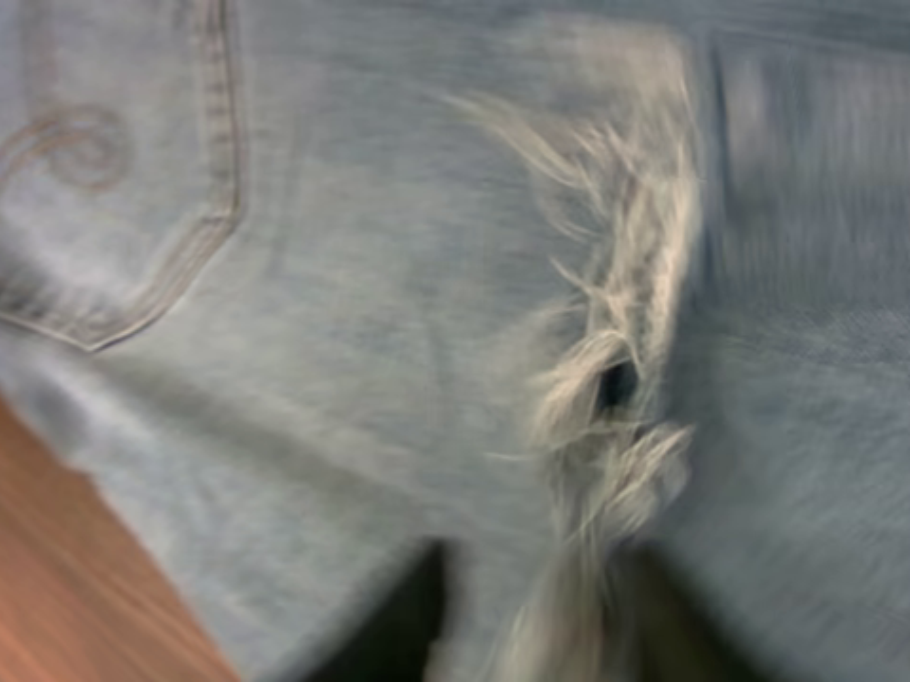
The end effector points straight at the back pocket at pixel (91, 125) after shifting 5.0 inches left and 2.1 inches up.
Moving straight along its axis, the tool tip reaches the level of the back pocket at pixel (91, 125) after 4.4 inches.
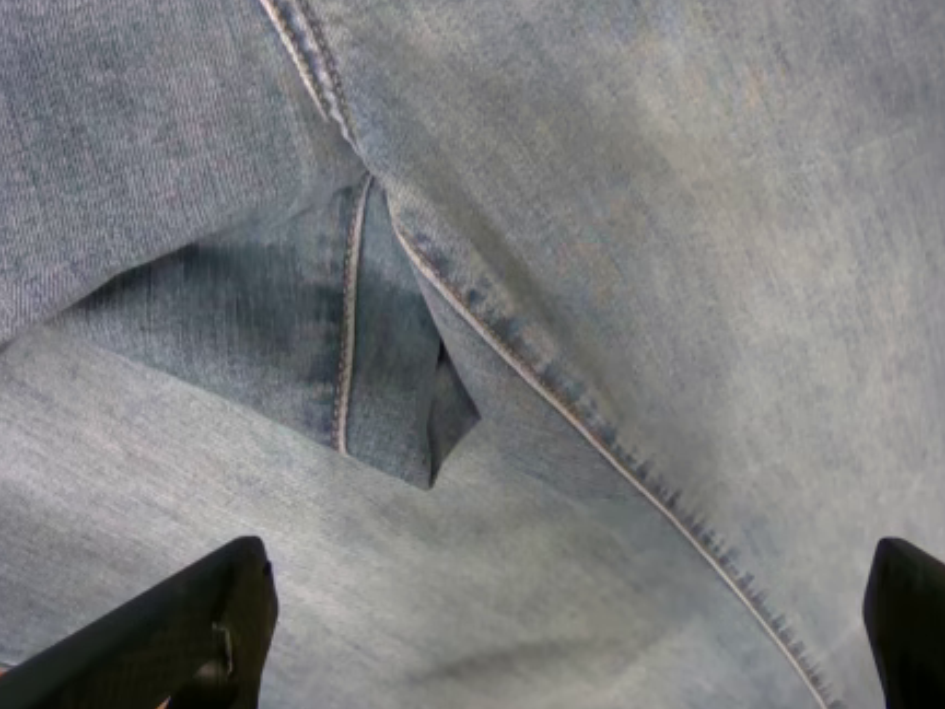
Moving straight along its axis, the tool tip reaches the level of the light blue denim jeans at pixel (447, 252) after 5.2 inches.
